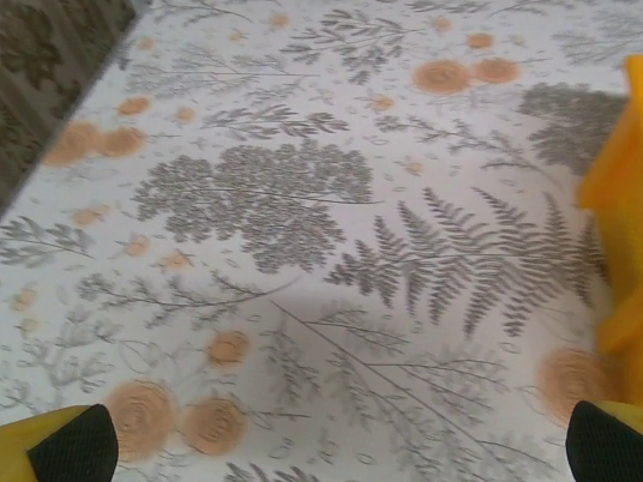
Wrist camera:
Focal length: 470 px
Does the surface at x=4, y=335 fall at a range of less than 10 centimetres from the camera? no
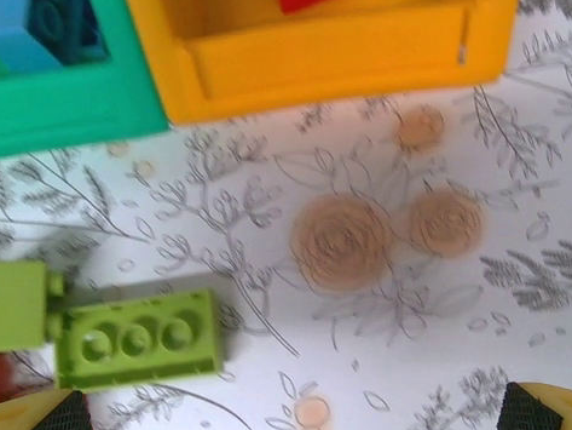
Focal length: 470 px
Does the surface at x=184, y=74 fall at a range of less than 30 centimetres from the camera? yes
